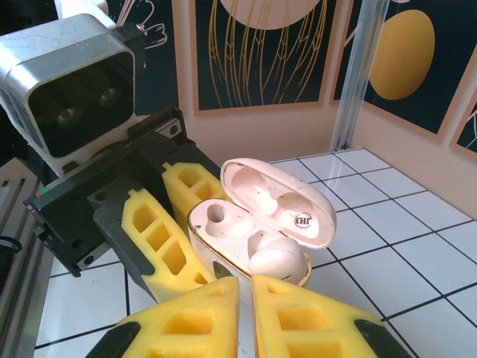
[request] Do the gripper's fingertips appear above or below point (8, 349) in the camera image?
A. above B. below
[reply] A. above
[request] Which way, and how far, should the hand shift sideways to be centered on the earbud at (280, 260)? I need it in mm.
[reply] Right 12 mm.
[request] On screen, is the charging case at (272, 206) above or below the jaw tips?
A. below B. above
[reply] B. above
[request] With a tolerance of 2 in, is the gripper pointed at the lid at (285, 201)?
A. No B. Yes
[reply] B. Yes
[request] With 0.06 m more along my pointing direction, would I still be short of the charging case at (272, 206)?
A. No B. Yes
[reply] A. No
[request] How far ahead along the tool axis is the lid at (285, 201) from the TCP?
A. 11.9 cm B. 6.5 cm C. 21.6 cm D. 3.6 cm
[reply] D. 3.6 cm
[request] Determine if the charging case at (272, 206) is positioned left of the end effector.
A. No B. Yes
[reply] A. No
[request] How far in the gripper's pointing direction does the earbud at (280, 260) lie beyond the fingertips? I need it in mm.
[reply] 7 mm.
